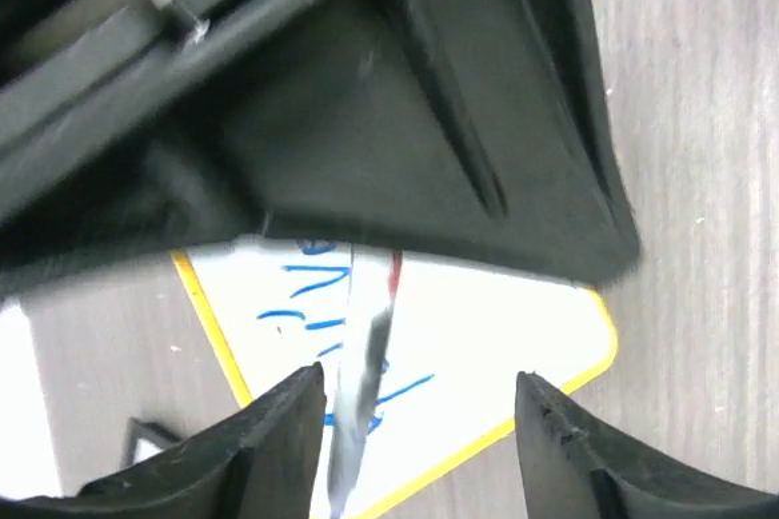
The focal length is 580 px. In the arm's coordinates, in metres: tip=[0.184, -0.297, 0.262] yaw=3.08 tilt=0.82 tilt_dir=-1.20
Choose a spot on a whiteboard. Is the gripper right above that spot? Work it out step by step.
Whiteboard: at (487, 323)
Where the gripper would land: (416, 379)
Gap right in the picture ~ -0.033 m, after correcting for the viewing angle (in raw pixels, the point is right of the landing spot)
Gap up in the picture ~ -0.013 m, after correcting for the viewing angle (in raw pixels, the point is above the landing spot)
Picture right, in the arm's axes = (cos(yaw), sin(yaw)) = (cos(3.08), sin(3.08)) = (-0.998, 0.062)
Picture up, in the arm's axes = (-sin(yaw), cos(yaw)) = (-0.062, -0.998)
Move = gap right * picture right + gap up * picture up = -0.033 * (-0.998, 0.062) + (-0.013) * (-0.062, -0.998) = (0.034, 0.011) m
Target = tip + move = (0.184, -0.297) + (0.034, 0.011) = (0.218, -0.286) m
Distance to move = sqrt(0.034**2 + 0.011**2) = 0.036 m
Lined up (within 0.02 m)? 0.036 >= 0.02, so no
